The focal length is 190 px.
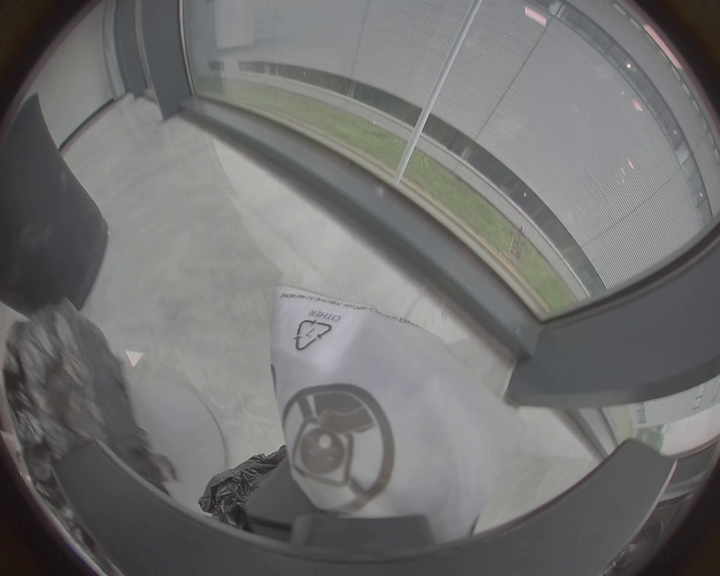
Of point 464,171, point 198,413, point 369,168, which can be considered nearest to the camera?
point 198,413

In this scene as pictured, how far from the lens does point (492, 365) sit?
0.312 meters

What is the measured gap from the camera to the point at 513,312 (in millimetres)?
308

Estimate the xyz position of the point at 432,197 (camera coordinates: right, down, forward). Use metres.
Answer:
(0.134, -0.166, 0.320)

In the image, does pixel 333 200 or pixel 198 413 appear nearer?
pixel 198 413

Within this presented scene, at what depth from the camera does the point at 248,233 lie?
31.4 cm

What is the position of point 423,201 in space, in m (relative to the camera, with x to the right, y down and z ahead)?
(0.121, -0.163, 0.334)

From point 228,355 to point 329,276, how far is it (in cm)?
19.5

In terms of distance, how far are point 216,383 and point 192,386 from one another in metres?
0.043

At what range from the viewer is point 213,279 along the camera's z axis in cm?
27.4

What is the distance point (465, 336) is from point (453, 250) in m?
0.156

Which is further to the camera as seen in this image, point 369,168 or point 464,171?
point 369,168

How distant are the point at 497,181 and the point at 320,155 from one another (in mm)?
343

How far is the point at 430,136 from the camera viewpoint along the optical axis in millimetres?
276

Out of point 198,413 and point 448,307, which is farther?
point 448,307

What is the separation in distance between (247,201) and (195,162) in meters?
0.247

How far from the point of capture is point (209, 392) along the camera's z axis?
218 millimetres

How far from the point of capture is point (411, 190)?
1.099ft

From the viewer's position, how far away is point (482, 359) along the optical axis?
31.3 centimetres

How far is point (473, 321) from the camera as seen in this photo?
334 millimetres

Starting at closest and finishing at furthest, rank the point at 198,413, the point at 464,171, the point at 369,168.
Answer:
the point at 198,413, the point at 464,171, the point at 369,168

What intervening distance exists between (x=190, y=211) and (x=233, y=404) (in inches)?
14.60

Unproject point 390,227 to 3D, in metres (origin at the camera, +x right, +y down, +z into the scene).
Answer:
(0.055, -0.106, 0.319)
